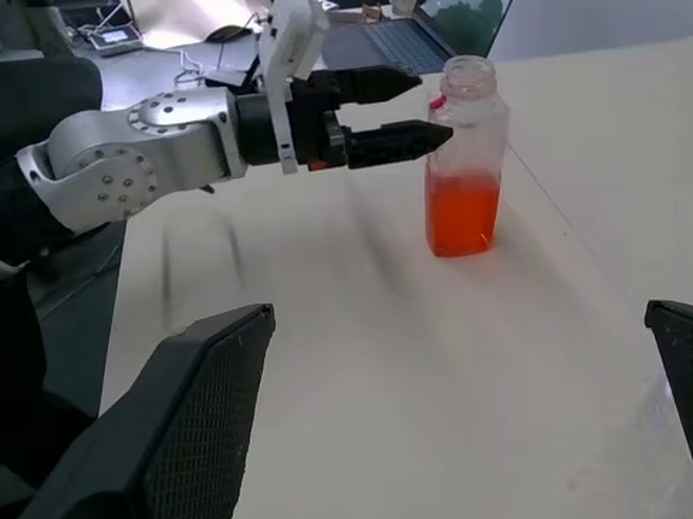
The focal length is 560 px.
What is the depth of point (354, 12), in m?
1.250
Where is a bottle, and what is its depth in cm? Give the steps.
Pixel: (465, 168)
Edges: (429, 154), (502, 158)
Size in the image = sqrt((502 - 429)^2 + (158 - 154)^2) = 73 px
Real size: about 5.6 cm
Distance from the camera = focal length * real size / size in the image = 560 * 5.6 / 73 = 43.0 cm
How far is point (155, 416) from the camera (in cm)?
6.3
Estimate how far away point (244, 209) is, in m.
0.514
